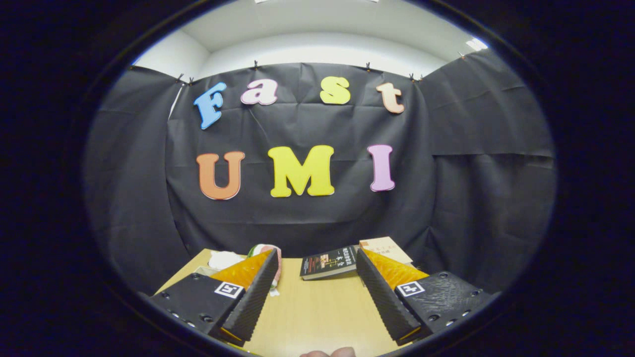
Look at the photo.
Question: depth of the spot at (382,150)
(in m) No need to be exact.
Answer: 0.89 m

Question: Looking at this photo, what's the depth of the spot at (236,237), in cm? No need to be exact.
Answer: 82 cm

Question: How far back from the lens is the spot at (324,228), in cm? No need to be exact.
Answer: 88 cm

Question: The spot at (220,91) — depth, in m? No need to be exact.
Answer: 0.75 m

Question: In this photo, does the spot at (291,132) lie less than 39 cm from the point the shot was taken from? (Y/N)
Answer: N

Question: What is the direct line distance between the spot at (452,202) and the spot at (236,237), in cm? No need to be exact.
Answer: 138 cm

